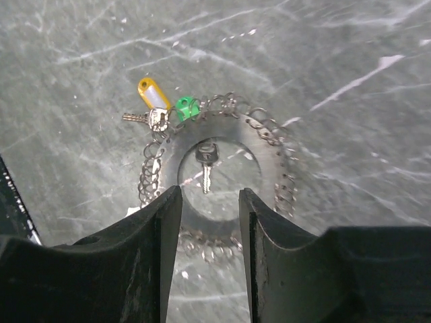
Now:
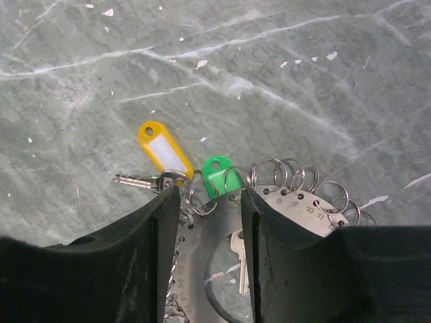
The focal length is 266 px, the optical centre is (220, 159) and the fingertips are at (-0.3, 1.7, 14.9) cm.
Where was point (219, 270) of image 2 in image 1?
[188, 176]
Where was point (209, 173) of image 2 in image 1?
[180, 108]
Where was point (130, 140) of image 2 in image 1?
[133, 92]
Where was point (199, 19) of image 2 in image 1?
[174, 19]
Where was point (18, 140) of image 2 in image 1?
[68, 97]
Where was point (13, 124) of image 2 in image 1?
[66, 88]
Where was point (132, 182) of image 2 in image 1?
[133, 118]
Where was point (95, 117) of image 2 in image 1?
[113, 80]
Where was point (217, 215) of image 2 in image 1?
[184, 132]
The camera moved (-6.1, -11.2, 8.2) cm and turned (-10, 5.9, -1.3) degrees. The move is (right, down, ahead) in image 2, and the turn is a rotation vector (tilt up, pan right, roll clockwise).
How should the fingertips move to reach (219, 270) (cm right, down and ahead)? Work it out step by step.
Match in image 1: (188, 176)
Lens distortion: small
Without the rotation = (188, 176) rotated by (10, -5.9, 1.3) degrees = (160, 128)
Disparity in y = 128 - 270 = -142 px
Pixels from centre = 128 - 159 = -31 px
Depth = (focal length * move down - pixels from centre * move ahead) / disparity = (266 * (-11.2) - (-31) * 8.2) / (-142) = (-2979.2 - (-254.2)) / (-142) = -2725 / (-142) = 19.2 cm
Right of the camera = (x - centre x) * depth / focal length = (219 - 220) * 19.2 / 266 = -0.1 cm
Down from the camera = (y - centre y) * depth / focal length = (270 - 159) * 19.2 / 266 = 8.0 cm
Offset = (right, down, depth) - fingertips = (-0.1, 8.0, 19.2) - (-0.3, 1.7, 14.9) = (0.2, 6.3, 4.3) cm
Would the fingertips close on that exact spot? no
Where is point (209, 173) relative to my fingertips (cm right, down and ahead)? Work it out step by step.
Match in image 1: (180, 108)
Lens distortion: small
Without the rotation = (180, 108) rotated by (10, -5.9, 1.3) degrees = (150, 55)
Disparity in y = 55 - 173 = -118 px
Pixels from centre = 55 - 159 = -104 px
Depth = (focal length * move down - pixels from centre * move ahead) / disparity = (266 * (-11.2) - (-104) * 8.2) / (-118) = (-2979.2 - (-852.8)) / (-118) = -2126.4 / (-118) = 18.0 cm
Right of the camera = (x - centre x) * depth / focal length = (209 - 220) * 18.0 / 266 = -0.7 cm
Down from the camera = (y - centre y) * depth / focal length = (173 - 159) * 18.0 / 266 = 0.9 cm
Offset = (right, down, depth) - fingertips = (-0.7, 0.9, 18.0) - (-0.3, 1.7, 14.9) = (-0.4, -0.8, 3.1) cm
Would the fingertips close on that exact spot? no
